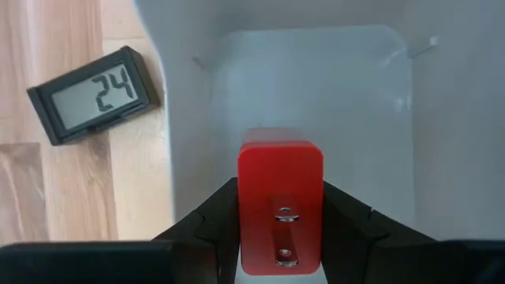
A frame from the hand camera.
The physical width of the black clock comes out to 3.7 centimetres.
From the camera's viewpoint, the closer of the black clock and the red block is the red block.
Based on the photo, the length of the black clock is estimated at 6.5 centimetres.
